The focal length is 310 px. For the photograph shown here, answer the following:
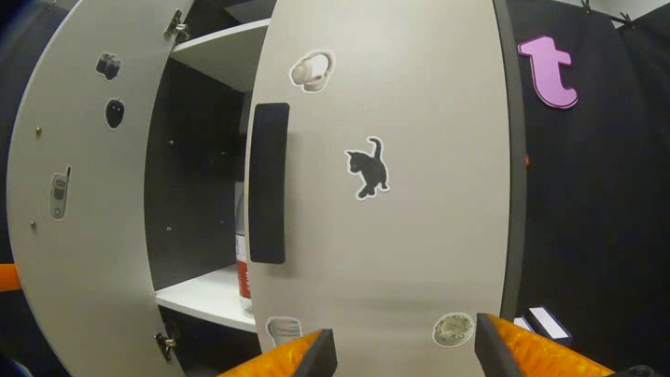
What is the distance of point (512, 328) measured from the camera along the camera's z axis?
0.10 metres

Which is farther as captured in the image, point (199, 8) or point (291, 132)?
point (199, 8)

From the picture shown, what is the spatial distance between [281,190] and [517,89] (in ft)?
0.84

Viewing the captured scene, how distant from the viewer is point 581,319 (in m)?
0.59

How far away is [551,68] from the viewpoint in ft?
2.17

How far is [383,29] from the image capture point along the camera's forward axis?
0.26 meters

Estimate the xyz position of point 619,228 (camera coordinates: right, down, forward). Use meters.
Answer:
(0.820, 0.126, 0.572)

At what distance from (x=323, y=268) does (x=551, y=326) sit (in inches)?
17.12

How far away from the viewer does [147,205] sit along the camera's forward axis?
418 mm

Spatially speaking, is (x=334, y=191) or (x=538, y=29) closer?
(x=334, y=191)

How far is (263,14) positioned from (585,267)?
1115mm

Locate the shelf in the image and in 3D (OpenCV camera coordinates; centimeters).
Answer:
(208, 297), at (-20.9, 18.8, 41.7)

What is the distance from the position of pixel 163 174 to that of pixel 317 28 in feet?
1.20

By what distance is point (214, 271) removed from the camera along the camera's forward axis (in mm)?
565

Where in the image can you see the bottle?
(242, 269)

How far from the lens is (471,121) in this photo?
24.8cm

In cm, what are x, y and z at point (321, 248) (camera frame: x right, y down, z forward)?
(-1.3, 6.1, 26.3)

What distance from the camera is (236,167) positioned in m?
0.67

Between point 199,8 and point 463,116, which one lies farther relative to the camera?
point 199,8
